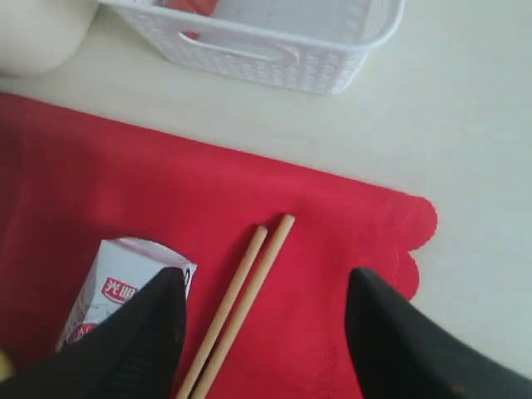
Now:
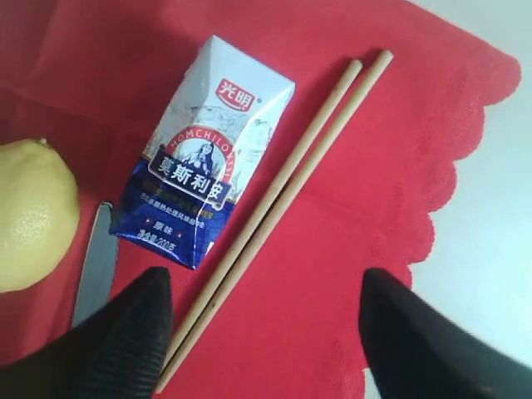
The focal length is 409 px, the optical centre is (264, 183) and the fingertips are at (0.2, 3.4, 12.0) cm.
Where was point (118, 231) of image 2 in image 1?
out of view
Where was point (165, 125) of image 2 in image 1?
[70, 320]
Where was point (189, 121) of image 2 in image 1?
[81, 320]
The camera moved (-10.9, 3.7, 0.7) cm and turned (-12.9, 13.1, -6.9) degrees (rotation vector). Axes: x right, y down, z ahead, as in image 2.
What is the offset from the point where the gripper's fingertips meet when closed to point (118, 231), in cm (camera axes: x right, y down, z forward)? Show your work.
Same point in image 1: out of view, so can't triangulate
Depth ≈ 18.7 cm
Right of the camera = (x − centre x) × depth ÷ focal length = (118 − 264) × 18.7 ÷ 409 = -6.7 cm
Down from the camera = (y − centre y) × depth ÷ focal length = (231 − 183) × 18.7 ÷ 409 = 2.2 cm
Offset = (right, down, depth) − fingertips = (-6.7, 2.2, 18.7) − (0.2, 3.4, 12.0) = (-6.9, -1.2, 6.7) cm
Between the fingers? no
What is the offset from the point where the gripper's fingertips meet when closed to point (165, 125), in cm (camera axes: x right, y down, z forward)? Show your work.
Same point in image 1: (70, 320)
Lens distortion: small
Without the rotation = (70, 320) rotated by (12.9, -13.1, 6.9) degrees = (-60, 204)
Disparity in x = -60 − 165 = -225 px
Pixels from centre = -60 − 264 = -324 px
Depth = (focal length × move right − pixels from centre × move ahead) ÷ disparity = (409 × (-10.9) − (-324) × 0.7) ÷ (-225) = (-4458.1 − (-226.8)) ÷ (-225) = -4231.3 ÷ (-225) = 18.8 cm
Right of the camera = (x − centre x) × depth ÷ focal length = (165 − 264) × 18.8 ÷ 409 = -4.6 cm
Down from the camera = (y − centre y) × depth ÷ focal length = (125 − 183) × 18.8 ÷ 409 = -2.7 cm
Offset = (right, down, depth) − fingertips = (-4.6, -2.7, 18.8) − (0.2, 3.4, 12.0) = (-4.8, -6.1, 6.8) cm
Between the fingers? no
